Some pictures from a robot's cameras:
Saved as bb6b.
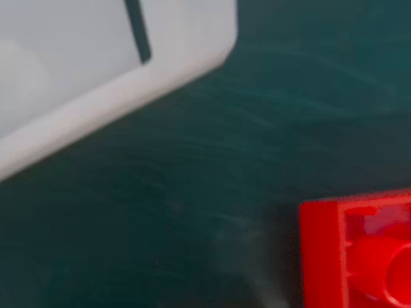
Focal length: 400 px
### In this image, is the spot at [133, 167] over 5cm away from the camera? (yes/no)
yes

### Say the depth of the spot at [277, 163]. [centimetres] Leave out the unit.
10.6

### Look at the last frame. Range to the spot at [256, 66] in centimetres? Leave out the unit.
10.7

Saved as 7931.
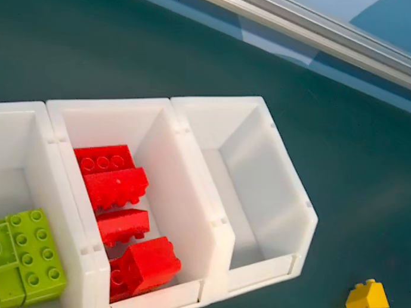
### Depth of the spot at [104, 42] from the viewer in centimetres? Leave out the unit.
50.4

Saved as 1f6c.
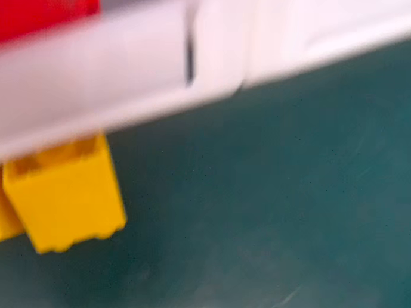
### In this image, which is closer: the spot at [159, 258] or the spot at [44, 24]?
spot at [44, 24]

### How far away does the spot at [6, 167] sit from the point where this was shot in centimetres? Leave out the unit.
10.9

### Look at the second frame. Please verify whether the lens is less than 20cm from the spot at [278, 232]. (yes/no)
no

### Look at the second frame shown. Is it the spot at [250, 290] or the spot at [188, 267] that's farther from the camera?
spot at [250, 290]

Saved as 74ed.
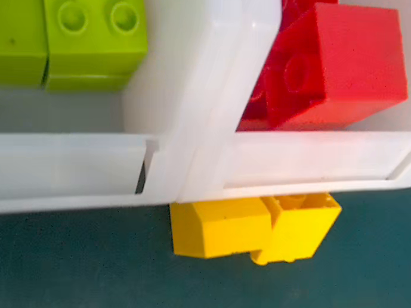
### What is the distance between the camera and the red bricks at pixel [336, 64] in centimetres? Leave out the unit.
15.9

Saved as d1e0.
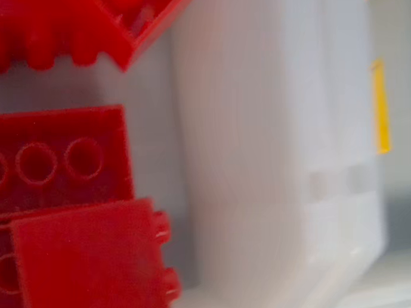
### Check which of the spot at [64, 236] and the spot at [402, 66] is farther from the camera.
spot at [402, 66]

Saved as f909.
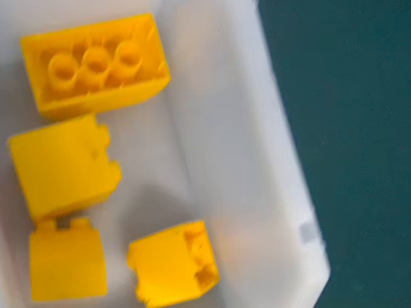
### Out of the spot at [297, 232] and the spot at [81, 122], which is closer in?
spot at [297, 232]

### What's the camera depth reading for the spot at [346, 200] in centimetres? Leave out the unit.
25.5

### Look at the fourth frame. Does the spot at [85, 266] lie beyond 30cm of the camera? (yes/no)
no

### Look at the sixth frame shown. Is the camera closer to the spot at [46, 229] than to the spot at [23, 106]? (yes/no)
yes

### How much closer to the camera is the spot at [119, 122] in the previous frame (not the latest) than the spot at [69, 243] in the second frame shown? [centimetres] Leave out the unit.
14.3

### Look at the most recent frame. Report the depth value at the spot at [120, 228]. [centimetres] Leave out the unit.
19.9

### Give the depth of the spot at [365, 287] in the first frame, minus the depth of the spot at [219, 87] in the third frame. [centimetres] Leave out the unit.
-2.4

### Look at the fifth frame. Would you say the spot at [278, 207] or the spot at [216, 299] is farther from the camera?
spot at [216, 299]

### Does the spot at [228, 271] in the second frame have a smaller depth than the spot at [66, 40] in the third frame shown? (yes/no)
no

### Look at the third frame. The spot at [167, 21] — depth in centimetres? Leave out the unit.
10.5

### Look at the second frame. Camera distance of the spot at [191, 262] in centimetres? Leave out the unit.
36.9

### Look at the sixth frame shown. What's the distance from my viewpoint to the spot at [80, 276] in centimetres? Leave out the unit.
16.4

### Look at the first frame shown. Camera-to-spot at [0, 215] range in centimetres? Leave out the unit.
9.2

